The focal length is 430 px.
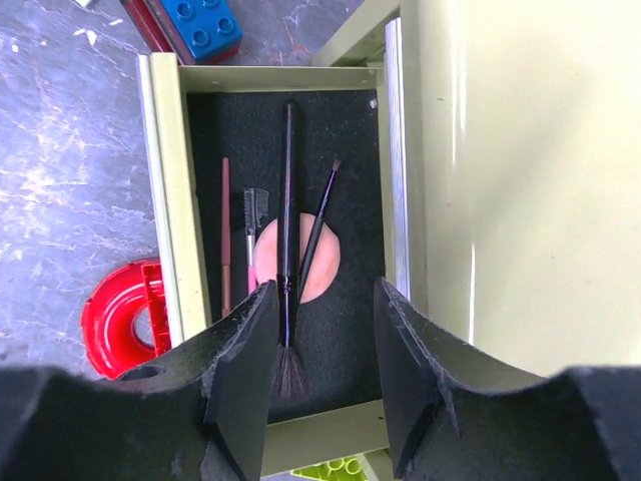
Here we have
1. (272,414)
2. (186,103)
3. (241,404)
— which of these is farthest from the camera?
(272,414)

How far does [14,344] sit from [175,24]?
22.2 cm

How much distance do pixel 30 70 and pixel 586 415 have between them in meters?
0.32

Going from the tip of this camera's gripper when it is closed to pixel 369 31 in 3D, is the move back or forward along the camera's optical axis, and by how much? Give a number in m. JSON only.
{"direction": "forward", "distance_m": 0.050}

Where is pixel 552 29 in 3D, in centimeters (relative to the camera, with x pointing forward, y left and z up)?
(13.9, -7.6, 6.9)

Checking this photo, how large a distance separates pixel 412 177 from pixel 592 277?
74 mm

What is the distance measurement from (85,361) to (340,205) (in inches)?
7.87

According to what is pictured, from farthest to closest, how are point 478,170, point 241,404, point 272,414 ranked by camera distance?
point 272,414 → point 478,170 → point 241,404

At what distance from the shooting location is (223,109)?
27.1 centimetres

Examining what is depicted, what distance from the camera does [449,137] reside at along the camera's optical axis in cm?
14.3

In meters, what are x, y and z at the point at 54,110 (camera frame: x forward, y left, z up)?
(0.267, 0.163, 0.079)

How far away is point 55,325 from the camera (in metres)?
0.28

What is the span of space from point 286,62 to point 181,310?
181mm

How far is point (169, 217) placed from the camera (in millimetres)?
220

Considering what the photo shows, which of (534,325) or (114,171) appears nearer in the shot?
(534,325)

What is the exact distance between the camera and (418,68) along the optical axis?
14.9cm

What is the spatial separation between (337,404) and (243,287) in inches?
4.46

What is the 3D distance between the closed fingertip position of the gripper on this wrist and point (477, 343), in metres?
0.06

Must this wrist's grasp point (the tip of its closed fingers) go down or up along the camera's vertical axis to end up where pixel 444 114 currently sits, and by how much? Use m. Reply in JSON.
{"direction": "up", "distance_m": 0.059}

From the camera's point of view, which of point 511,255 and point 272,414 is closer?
point 511,255

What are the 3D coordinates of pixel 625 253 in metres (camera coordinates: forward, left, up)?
(0.153, -0.110, -0.005)

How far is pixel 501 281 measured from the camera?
150 millimetres

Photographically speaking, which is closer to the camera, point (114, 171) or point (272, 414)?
point (114, 171)

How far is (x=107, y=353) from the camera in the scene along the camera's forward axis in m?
0.28

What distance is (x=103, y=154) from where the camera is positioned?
277mm

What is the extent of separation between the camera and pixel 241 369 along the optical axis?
8.5 cm

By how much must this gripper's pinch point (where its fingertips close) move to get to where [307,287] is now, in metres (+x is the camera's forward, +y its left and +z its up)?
(0.137, 0.010, -0.014)
